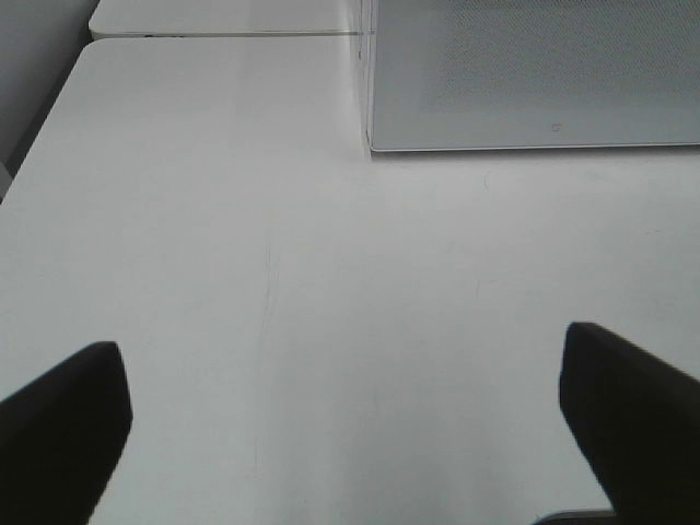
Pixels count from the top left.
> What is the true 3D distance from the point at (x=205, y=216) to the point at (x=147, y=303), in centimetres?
10 cm
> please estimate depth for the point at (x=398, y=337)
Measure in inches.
16 in
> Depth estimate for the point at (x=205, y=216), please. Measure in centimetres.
49 cm
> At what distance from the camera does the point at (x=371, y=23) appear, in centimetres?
45 cm
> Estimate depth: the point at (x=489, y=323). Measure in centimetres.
41 cm
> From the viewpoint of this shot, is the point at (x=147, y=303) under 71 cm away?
yes
